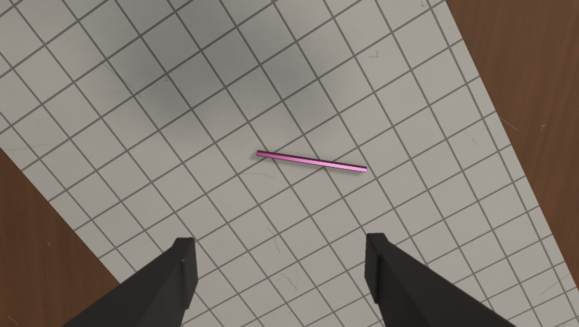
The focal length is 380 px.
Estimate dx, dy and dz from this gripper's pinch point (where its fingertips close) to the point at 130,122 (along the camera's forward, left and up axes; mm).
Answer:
(85, 91, 59)

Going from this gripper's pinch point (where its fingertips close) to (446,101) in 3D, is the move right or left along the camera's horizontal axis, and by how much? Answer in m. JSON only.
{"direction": "right", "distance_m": 0.095}

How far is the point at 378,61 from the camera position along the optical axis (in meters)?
0.22

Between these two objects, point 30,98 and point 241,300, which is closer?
point 30,98

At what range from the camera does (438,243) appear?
25.3 centimetres

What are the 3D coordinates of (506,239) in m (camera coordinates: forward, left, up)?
(0.253, -0.143, -0.050)

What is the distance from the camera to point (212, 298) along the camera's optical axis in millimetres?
263

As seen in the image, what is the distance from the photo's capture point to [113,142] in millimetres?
230

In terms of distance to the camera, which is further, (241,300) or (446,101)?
(241,300)

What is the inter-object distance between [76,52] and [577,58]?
0.28 metres

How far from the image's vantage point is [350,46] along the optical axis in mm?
215

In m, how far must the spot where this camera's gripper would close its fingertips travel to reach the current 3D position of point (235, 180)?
0.10

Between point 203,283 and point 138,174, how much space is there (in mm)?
86

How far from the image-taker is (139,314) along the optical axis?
0.09 meters

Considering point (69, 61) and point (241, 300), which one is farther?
point (241, 300)

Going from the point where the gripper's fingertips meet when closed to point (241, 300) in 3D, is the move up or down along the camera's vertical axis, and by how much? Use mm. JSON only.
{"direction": "down", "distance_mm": 59}

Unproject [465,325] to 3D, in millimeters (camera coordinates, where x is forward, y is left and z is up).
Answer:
(84, -38, -36)

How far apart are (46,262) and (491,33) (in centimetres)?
31.0

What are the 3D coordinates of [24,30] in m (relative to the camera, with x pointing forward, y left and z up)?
(0.211, 0.146, 0.073)

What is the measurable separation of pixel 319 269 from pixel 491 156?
0.13 metres

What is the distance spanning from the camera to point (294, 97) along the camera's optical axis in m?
0.22

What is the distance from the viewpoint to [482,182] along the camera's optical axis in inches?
9.47

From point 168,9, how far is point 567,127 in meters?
0.24

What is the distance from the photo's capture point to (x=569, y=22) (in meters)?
0.21

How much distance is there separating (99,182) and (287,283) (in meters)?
0.14
